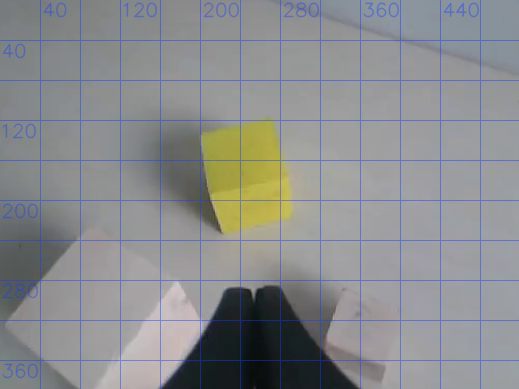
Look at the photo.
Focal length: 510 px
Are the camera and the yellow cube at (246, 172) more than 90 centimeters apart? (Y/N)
N.

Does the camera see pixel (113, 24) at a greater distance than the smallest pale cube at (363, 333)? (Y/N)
Y.

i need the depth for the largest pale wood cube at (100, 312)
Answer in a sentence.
Relative to the camera, the largest pale wood cube at (100, 312) sits at a depth of 31.4 centimeters.

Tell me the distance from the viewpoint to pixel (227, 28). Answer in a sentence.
The camera is separated from pixel (227, 28) by 56.3 centimeters.

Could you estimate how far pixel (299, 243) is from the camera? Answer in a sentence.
Pixel (299, 243) is at a depth of 42.0 centimeters.

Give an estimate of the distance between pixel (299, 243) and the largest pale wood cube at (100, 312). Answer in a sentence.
The straight-line distance between pixel (299, 243) and the largest pale wood cube at (100, 312) is 17.1 centimeters.

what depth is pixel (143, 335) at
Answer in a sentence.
Pixel (143, 335) lies at roughly 30.9 centimeters from the camera.

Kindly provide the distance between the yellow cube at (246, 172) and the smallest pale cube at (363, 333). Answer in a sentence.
The vector from the yellow cube at (246, 172) to the smallest pale cube at (363, 333) has a length of 13.8 centimeters.

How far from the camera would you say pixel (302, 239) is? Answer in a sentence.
Looking through the camera, pixel (302, 239) is about 42.2 centimeters away.

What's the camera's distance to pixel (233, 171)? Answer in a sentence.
The camera's distance to pixel (233, 171) comes out to 38.1 centimeters.

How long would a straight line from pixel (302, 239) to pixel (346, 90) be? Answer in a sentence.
Measured point to point, pixel (302, 239) and pixel (346, 90) are 17.2 centimeters apart.

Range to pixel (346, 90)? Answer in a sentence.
The camera is separated from pixel (346, 90) by 50.7 centimeters.

